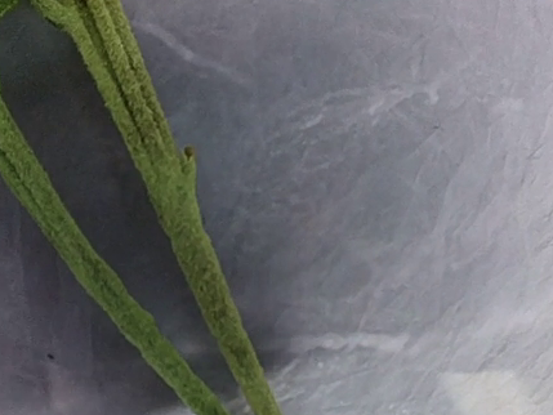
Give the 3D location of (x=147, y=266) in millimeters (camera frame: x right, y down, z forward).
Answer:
(-33, 15, 111)

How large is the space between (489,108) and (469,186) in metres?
0.027

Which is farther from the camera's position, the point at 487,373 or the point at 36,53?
the point at 487,373

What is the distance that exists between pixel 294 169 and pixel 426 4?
70mm

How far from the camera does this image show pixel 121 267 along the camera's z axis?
0.109 meters

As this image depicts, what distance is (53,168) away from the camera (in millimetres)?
105

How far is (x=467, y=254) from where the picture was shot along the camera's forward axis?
129 mm

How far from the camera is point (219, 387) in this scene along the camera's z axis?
0.376ft

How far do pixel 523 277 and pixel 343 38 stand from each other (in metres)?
0.099

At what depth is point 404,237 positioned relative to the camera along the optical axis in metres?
0.125

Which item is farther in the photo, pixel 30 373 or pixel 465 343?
pixel 465 343

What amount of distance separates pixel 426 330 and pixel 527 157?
69mm

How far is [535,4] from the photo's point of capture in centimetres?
13.5

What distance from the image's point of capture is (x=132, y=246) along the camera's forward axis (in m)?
0.110

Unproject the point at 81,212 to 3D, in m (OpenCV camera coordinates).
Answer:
(-0.050, 0.001, 0.107)

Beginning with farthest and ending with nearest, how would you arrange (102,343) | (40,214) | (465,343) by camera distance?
(465,343), (102,343), (40,214)

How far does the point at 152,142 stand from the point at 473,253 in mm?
100

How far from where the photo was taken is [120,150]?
0.109 meters

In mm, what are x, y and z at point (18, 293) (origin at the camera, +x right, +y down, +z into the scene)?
(-69, 22, 103)

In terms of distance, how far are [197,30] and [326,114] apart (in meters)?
0.042

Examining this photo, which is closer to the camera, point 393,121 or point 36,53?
point 36,53

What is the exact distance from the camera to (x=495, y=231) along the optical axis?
0.131 meters

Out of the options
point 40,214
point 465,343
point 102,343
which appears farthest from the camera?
point 465,343
